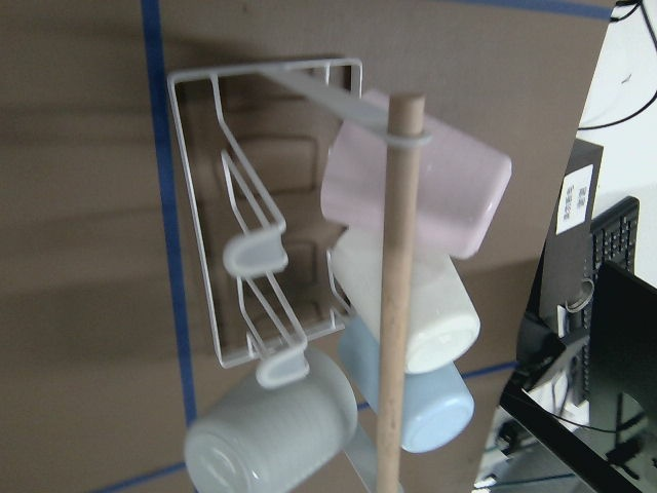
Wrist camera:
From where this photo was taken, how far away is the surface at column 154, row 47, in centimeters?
approximately 28.4cm
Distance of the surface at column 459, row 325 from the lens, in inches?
approximately 10.4in
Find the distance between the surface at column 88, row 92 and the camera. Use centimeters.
approximately 28.0cm
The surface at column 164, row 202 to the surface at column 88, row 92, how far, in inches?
approximately 3.2in
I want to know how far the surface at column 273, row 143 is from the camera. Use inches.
approximately 13.4in
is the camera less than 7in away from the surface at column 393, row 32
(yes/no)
no
